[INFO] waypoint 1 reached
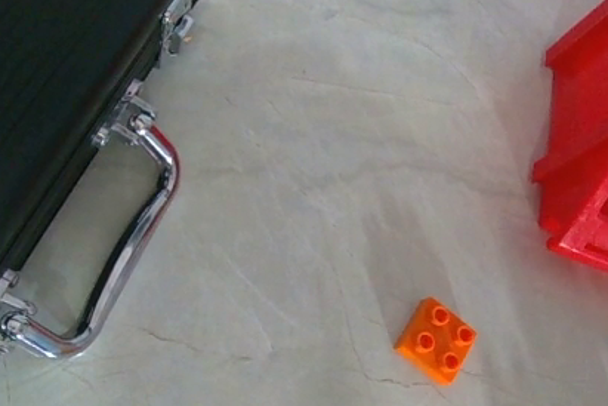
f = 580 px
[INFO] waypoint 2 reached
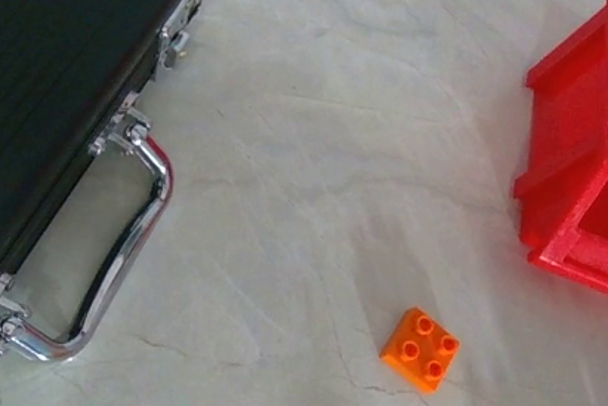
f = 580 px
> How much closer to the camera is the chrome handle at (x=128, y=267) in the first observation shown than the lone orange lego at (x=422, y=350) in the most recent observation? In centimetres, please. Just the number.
4.4
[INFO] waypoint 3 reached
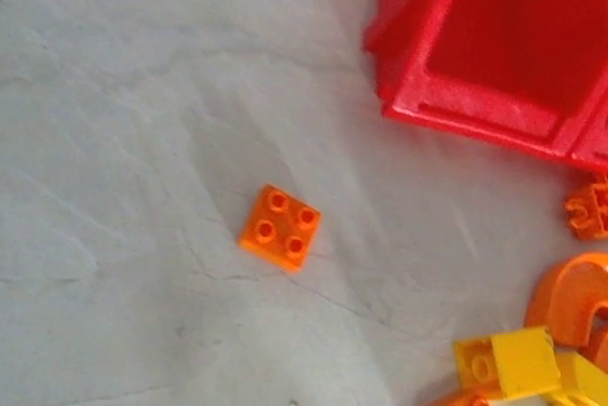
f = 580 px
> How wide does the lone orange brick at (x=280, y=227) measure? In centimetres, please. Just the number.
3.2
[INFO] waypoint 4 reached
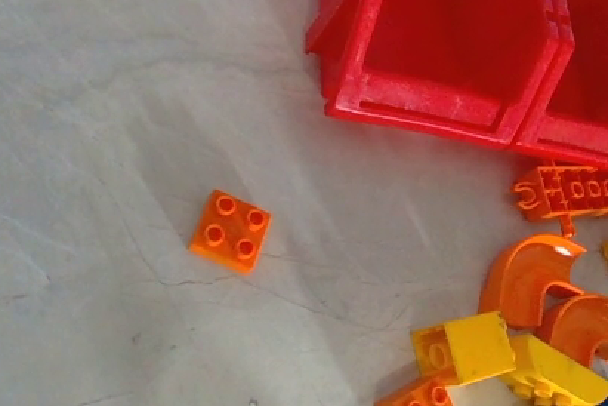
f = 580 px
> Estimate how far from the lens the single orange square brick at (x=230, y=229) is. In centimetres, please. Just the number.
27.7
